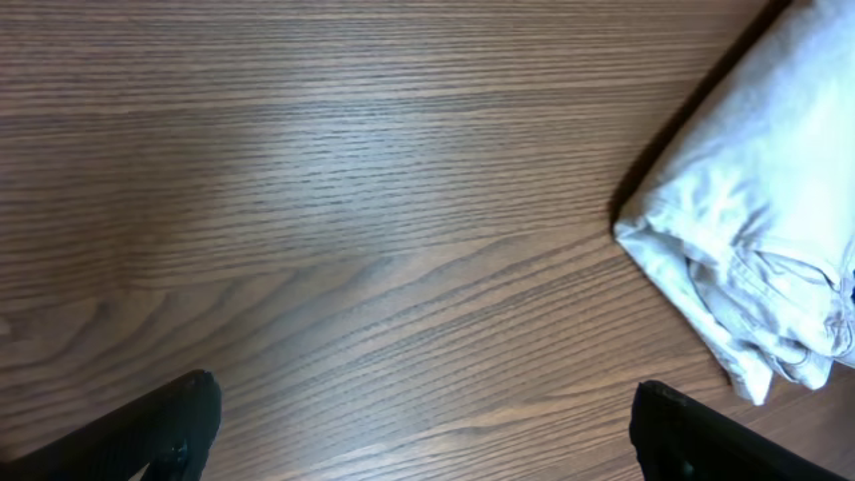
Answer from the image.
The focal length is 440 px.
TCP lateral offset to the cloth at pixel <735, 227>: 9 inches right
tool tip to the cloth at pixel <735, 227> along axis: 8 inches
